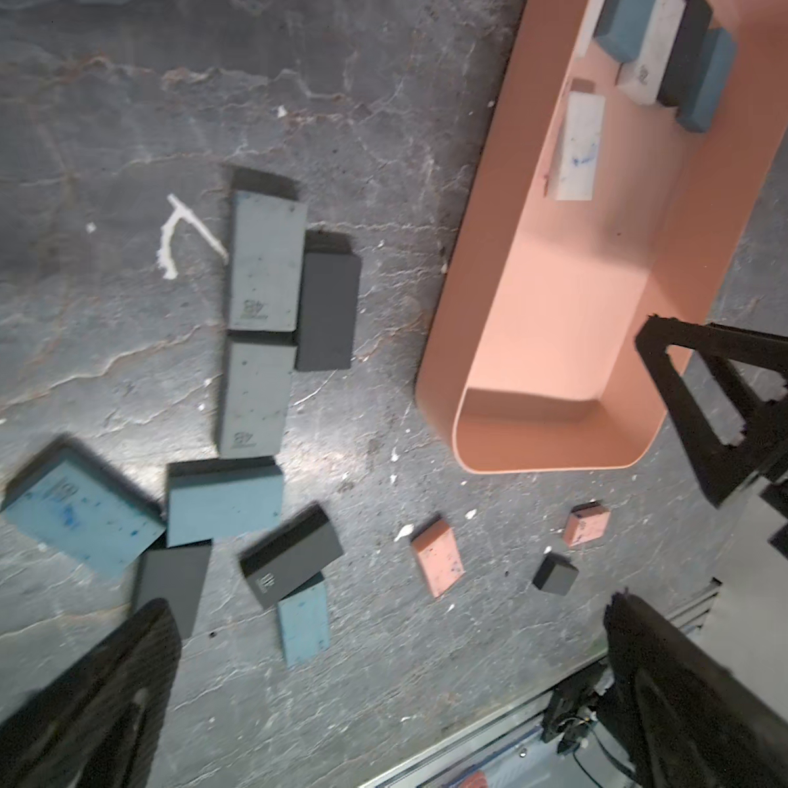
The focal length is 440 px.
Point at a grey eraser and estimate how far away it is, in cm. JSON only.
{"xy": [270, 220], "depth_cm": 15.0}
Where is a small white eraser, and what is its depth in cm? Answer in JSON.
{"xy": [572, 173], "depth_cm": 21.4}
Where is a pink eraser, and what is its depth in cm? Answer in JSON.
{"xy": [437, 553], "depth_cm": 26.0}
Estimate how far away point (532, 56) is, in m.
0.174
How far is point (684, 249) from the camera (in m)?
0.279
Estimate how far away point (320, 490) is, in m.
0.212
